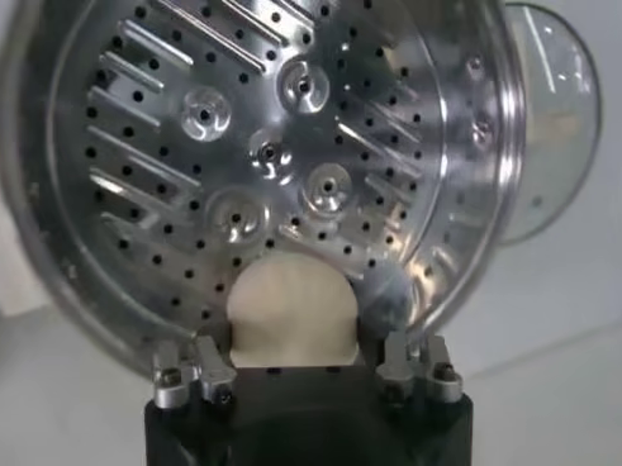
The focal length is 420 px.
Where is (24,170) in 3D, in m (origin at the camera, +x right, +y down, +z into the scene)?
(-0.141, -0.031, 0.198)

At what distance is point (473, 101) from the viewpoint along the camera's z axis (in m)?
0.305

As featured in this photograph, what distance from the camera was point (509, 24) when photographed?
0.260m

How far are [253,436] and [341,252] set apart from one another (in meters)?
0.200

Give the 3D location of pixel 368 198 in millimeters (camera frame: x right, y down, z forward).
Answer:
(42, -26, 315)

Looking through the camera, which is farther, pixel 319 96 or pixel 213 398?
pixel 319 96

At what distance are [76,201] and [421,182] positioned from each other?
0.815ft

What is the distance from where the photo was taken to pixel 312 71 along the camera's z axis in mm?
295

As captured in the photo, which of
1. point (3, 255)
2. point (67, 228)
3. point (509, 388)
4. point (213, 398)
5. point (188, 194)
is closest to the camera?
point (213, 398)

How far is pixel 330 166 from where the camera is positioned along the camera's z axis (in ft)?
0.992

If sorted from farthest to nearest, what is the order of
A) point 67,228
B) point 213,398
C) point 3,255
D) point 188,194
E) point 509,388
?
point 509,388 → point 188,194 → point 67,228 → point 3,255 → point 213,398

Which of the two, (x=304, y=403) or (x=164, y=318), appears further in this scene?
(x=164, y=318)

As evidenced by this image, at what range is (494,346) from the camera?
593 mm

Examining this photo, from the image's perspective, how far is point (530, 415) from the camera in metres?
0.575

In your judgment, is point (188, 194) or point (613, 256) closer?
point (188, 194)

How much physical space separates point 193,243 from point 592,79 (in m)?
0.569

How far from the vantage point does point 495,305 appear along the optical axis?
581mm

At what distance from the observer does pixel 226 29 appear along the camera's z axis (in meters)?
0.274

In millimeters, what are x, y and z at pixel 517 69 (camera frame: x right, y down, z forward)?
(126, -100, 264)

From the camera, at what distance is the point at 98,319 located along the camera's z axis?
0.218 m

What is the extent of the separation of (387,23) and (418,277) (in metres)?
0.186

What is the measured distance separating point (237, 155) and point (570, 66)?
0.493 meters

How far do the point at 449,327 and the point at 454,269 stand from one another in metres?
0.299
